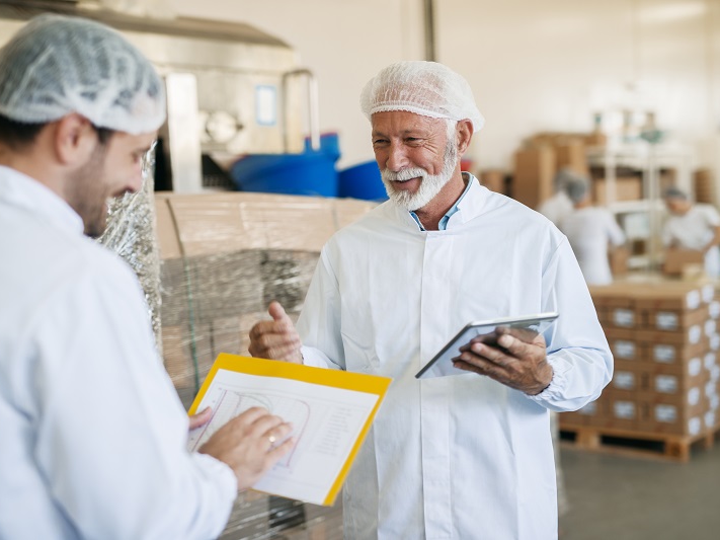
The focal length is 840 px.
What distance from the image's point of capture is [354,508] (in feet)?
6.34

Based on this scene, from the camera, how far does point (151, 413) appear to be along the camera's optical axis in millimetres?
1019

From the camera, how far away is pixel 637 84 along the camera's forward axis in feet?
34.0

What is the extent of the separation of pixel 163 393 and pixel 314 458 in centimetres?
38

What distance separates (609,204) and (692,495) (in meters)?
4.93

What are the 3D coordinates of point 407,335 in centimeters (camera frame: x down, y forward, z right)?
(15, 188, 11)

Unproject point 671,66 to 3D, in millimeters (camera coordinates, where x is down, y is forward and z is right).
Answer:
(-2843, 11602, 4357)

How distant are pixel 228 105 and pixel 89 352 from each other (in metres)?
3.77

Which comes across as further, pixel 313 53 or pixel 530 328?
pixel 313 53

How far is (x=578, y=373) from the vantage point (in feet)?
5.81

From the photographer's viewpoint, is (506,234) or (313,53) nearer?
(506,234)

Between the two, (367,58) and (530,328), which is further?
(367,58)

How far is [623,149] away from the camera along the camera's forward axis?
919 centimetres

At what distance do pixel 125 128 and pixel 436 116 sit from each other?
3.04 ft

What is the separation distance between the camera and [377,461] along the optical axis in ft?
6.16

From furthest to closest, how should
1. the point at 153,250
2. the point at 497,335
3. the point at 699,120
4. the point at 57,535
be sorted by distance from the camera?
the point at 699,120
the point at 153,250
the point at 497,335
the point at 57,535

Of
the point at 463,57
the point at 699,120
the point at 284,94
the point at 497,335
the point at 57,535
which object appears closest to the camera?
the point at 57,535

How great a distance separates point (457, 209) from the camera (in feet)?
6.36

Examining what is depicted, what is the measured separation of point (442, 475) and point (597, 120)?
28.5 ft

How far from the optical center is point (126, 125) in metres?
1.14

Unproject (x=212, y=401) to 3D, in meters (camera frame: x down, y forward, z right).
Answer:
(0.24, 1.52, -0.27)

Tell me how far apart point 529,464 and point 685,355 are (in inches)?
145

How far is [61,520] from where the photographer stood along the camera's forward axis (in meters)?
1.05
